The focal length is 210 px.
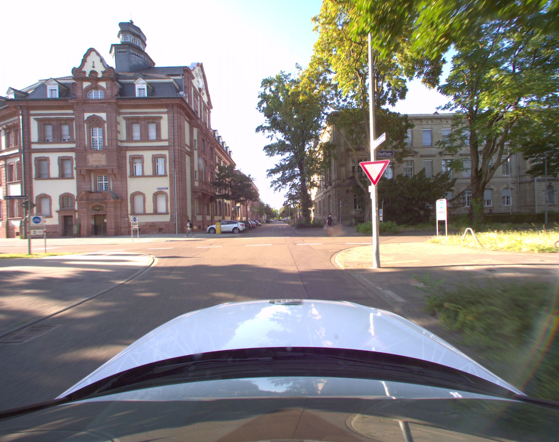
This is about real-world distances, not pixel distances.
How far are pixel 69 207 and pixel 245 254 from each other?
27.7 metres

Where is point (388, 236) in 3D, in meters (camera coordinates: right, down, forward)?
(7.88, 1.26, 15.63)

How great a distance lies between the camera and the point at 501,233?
9670 mm

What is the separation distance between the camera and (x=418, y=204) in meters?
23.0

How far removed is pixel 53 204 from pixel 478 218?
148ft

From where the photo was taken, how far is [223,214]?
41.6 metres

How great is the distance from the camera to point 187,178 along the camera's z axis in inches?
1025

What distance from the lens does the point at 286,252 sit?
9540 mm

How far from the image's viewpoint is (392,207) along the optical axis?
76.9 feet

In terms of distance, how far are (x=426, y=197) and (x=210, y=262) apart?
22174mm

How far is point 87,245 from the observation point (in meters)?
16.2

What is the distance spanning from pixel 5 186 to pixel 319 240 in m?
39.1

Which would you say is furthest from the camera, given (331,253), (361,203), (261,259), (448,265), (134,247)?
(361,203)

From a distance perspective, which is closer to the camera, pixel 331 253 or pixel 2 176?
pixel 331 253

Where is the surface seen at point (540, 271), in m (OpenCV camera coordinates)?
(5.94, 1.18, 4.84)

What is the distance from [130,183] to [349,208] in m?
28.7

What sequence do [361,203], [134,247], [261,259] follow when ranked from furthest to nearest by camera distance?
[361,203] → [134,247] → [261,259]

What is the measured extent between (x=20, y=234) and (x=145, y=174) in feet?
50.4

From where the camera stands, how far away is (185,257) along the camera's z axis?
354 inches

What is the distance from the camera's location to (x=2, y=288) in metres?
5.07

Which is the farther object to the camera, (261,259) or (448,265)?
(261,259)

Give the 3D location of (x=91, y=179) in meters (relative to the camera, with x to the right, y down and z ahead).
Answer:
(-22.02, -4.51, 24.05)

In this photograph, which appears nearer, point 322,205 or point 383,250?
point 383,250
